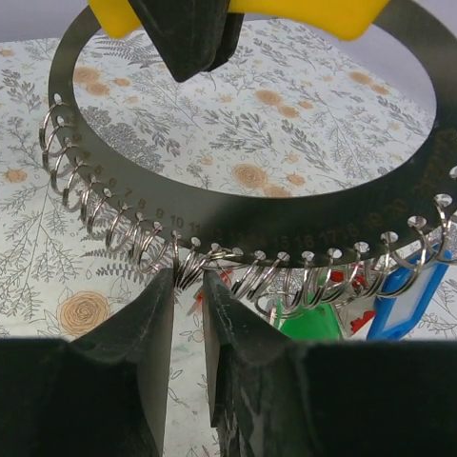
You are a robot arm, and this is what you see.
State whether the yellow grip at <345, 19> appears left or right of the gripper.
right
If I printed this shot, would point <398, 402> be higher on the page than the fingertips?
no
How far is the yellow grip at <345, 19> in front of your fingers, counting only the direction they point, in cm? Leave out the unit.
0.7
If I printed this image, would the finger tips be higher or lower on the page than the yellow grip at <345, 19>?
lower
